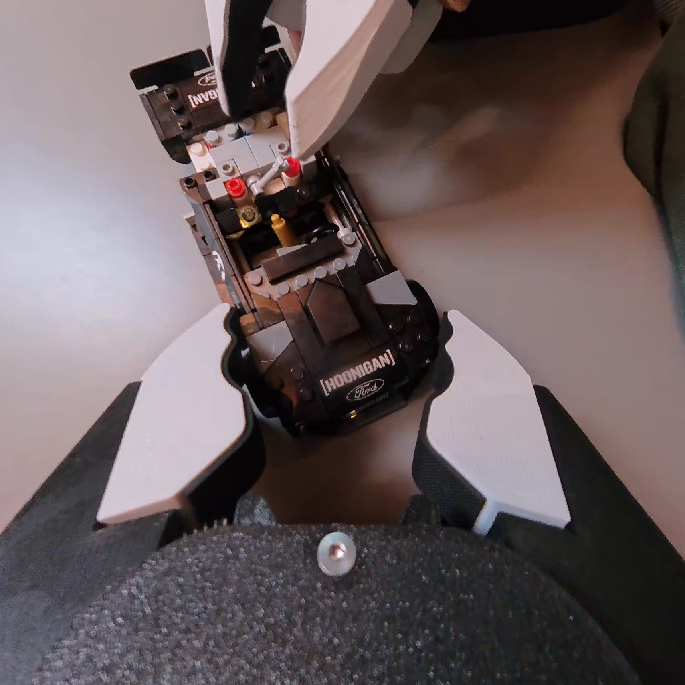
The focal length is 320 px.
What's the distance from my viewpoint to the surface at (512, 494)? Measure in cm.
Roughly 6.3 cm.
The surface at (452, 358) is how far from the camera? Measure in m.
About 0.096 m.
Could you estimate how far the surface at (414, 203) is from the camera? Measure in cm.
I'd say 16.0 cm.
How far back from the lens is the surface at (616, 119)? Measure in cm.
Around 17.3 cm.
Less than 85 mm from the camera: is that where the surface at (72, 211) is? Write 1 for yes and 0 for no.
0
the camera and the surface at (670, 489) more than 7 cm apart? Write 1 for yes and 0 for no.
1
